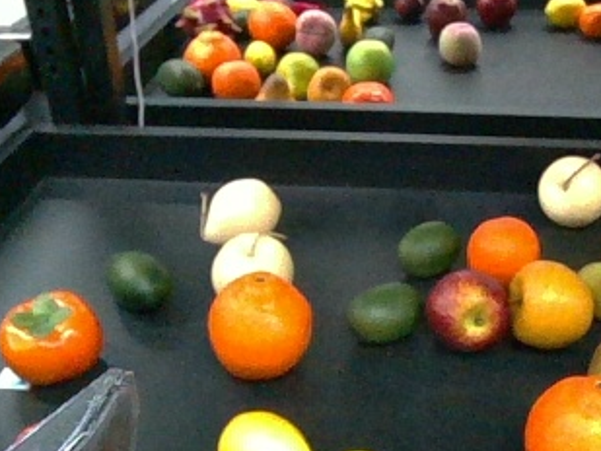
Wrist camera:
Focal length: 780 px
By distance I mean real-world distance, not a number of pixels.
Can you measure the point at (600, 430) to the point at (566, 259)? Roughly 38.1 cm
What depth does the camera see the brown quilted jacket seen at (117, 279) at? Not in this picture
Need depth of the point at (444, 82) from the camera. Roughly 150.6 cm
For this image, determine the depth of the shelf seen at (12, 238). Roughly 101.7 cm
